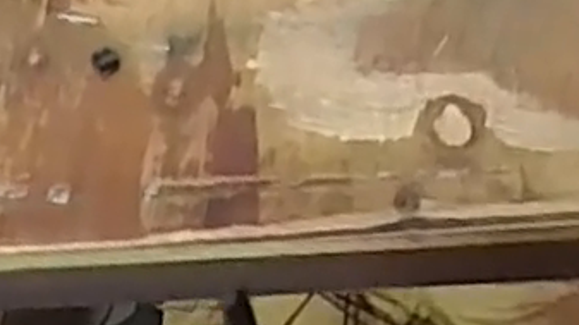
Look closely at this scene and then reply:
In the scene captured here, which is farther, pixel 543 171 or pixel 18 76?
pixel 18 76

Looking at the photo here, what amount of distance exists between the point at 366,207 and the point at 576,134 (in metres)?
0.082

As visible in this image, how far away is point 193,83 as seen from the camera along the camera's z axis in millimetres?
450

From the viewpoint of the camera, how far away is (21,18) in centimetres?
47.6

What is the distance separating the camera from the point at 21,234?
0.428 meters

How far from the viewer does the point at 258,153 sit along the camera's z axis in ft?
1.409

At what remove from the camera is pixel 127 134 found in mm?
442

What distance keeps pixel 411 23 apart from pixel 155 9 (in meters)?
0.104

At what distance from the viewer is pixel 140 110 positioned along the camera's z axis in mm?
446

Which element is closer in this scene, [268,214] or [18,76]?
[268,214]

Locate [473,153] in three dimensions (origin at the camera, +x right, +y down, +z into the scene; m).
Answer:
(0.067, -0.003, 0.417)

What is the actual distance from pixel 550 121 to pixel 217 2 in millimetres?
144

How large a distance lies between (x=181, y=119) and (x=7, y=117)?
6.7 cm

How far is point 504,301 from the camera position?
1.039m

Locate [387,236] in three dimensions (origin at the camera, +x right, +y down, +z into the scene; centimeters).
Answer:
(3.5, 2.7, 41.3)

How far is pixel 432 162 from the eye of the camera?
417mm

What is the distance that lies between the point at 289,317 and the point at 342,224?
28.73 inches

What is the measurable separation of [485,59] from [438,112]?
0.030 metres

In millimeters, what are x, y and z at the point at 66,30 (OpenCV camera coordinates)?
(-88, -53, 470)

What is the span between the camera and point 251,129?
43.6 centimetres
